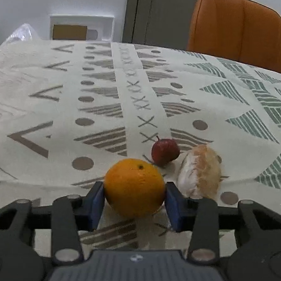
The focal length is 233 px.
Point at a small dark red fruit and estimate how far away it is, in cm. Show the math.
Position in the image: (164, 152)
Opposite edges: (163, 167), (167, 138)
Span in the image = sqrt((167 - 163)^2 + (167 - 138)^2) = 29 px
Real span ≈ 2.6 cm
Depth = focal length * real span / span in the image = 233 * 2.6 / 29 = 20.9 cm
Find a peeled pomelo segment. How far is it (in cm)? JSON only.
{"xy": [199, 172], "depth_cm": 18.2}
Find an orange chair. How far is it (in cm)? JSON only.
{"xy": [243, 28], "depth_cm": 69.9}
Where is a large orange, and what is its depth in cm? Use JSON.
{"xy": [134, 187], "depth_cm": 13.8}
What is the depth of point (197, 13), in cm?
60.4
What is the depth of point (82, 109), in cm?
24.8
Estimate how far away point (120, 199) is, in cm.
14.1
